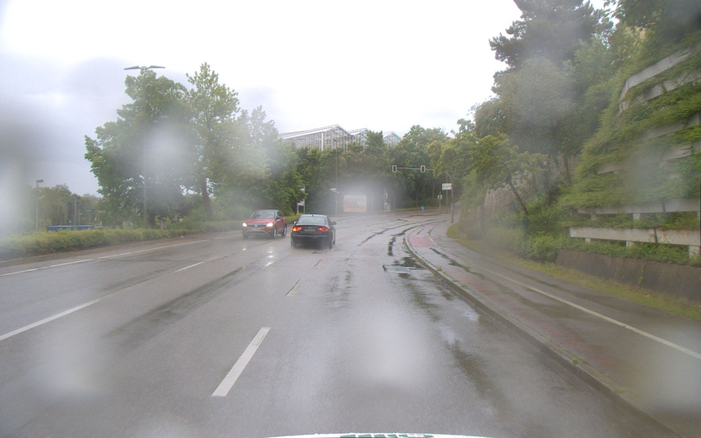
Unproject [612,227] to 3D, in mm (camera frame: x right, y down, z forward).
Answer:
(5954, 267, 13691)

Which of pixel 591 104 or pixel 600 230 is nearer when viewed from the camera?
pixel 600 230

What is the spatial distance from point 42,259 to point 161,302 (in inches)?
352

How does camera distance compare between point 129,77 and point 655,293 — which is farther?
point 129,77

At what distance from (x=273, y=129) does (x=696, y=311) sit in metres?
45.2

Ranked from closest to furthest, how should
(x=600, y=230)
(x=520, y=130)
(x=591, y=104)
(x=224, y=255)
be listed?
(x=600, y=230) → (x=224, y=255) → (x=591, y=104) → (x=520, y=130)

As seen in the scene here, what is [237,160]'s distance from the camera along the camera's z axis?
37326 millimetres

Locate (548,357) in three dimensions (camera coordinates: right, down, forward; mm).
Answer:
(2117, 1490, 6486)

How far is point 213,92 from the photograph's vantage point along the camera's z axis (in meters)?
36.0

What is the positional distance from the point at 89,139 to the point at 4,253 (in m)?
16.9

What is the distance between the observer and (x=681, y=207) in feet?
36.7

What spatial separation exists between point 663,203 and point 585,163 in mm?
5314

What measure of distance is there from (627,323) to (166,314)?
6.38 metres

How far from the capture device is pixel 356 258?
19.9 metres

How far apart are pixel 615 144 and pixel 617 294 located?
19.9 ft

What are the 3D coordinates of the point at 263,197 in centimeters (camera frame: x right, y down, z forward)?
(-763, -139, 4829)

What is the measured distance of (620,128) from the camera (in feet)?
49.8

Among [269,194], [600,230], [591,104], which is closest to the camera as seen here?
[600,230]

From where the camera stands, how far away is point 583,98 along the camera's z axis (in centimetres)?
2629

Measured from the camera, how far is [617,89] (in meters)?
18.2

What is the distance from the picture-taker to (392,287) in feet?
40.7

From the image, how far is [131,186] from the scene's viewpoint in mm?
29908

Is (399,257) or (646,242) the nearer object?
(646,242)
